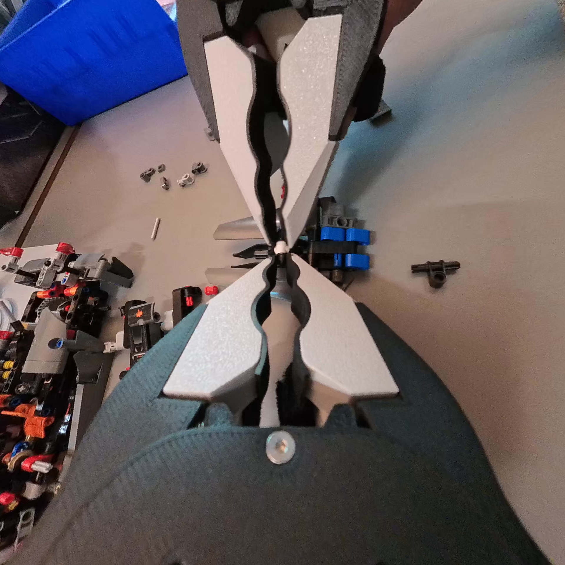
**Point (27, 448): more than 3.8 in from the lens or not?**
Yes.

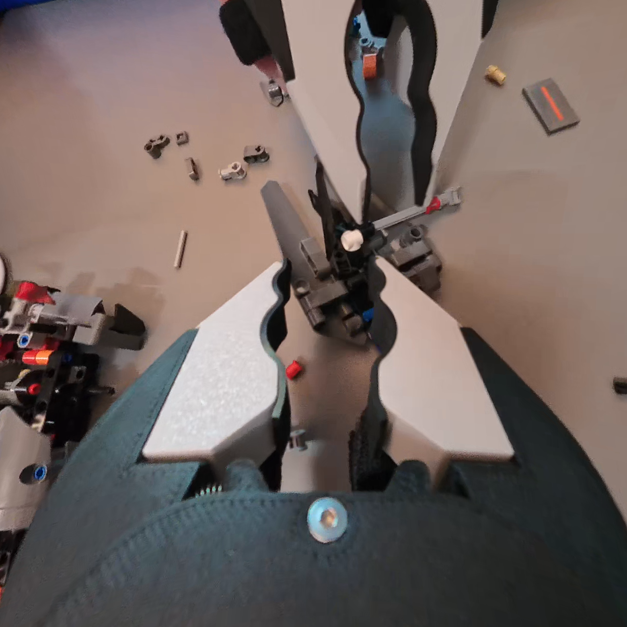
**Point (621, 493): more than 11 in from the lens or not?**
No.

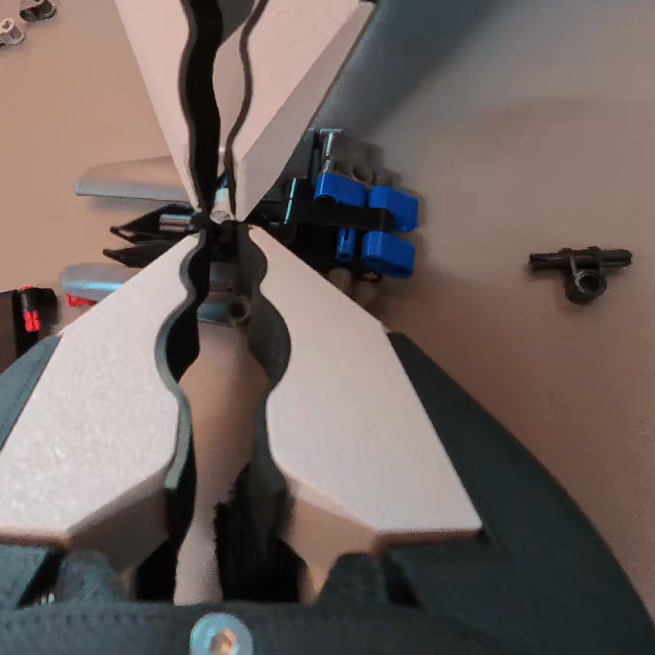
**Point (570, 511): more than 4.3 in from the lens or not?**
No.

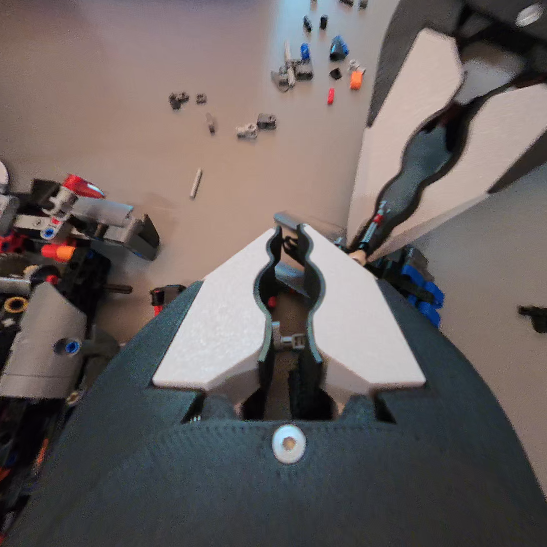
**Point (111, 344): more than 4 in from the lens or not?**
Yes.

